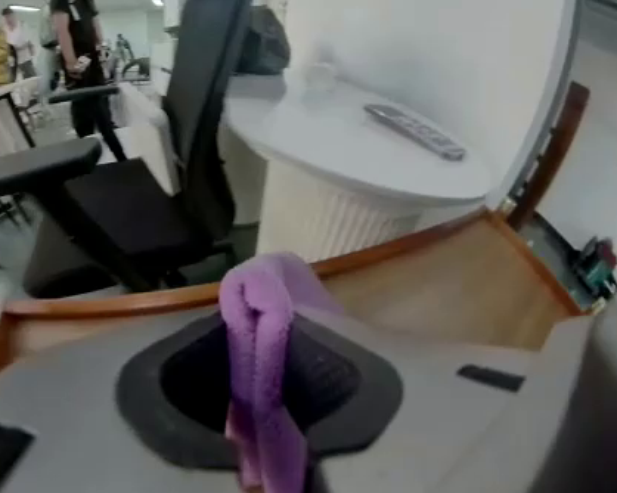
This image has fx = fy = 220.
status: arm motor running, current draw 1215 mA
distance from camera to the spot at 439,251? Use meters.
Answer:
0.265
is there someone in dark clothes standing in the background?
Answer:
yes, there's a person in dark clothes standing at the upper left.
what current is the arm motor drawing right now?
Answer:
the arm motor is drawing 1215 mA.
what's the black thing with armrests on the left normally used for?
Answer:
it's a chair, so it's used for sitting on.
How far from the spot at 343,170 is the black office chair seen at 204,101? Use meters.
Answer:
0.259
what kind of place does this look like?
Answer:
an indoor office or lab space
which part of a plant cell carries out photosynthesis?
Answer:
the chloroplast carries out photosynthesis.
